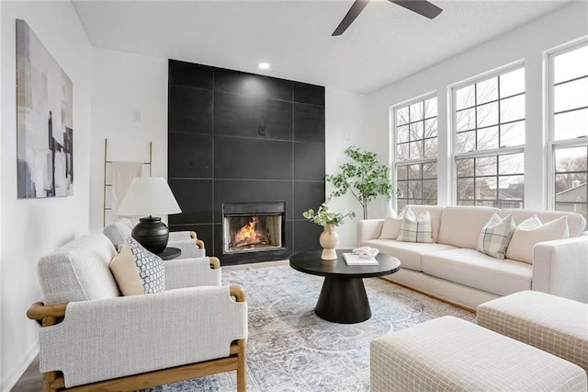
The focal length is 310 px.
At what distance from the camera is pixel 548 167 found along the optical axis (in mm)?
3125

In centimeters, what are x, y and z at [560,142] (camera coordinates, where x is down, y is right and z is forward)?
(-53, 261, 302)

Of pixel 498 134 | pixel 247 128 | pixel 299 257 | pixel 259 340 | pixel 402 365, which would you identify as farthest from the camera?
pixel 247 128

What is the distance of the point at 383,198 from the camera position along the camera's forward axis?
17.0 ft

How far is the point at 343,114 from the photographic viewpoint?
17.6ft

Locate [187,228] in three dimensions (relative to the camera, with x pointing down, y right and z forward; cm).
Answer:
(44, -142, 412)

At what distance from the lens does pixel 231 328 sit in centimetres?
144

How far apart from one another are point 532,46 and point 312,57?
2.38 m

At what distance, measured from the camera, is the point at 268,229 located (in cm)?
489

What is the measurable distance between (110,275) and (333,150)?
419 centimetres

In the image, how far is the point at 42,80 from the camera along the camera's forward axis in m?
2.04

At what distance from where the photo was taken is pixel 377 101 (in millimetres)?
5324

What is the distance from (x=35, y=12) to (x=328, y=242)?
8.66 feet

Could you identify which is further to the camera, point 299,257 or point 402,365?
point 299,257

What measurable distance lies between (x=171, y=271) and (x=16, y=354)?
905 mm

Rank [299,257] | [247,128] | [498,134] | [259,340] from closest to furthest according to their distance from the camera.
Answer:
[259,340] < [299,257] < [498,134] < [247,128]

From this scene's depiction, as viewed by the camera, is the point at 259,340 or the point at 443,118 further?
the point at 443,118

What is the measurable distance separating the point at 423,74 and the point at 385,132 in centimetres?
105

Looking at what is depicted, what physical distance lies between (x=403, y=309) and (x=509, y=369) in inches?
68.2

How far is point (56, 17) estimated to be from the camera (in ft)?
7.88

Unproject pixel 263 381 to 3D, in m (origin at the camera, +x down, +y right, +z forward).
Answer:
(1.03, -0.17, 1.73)

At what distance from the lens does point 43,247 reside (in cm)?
211

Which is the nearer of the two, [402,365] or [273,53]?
[402,365]
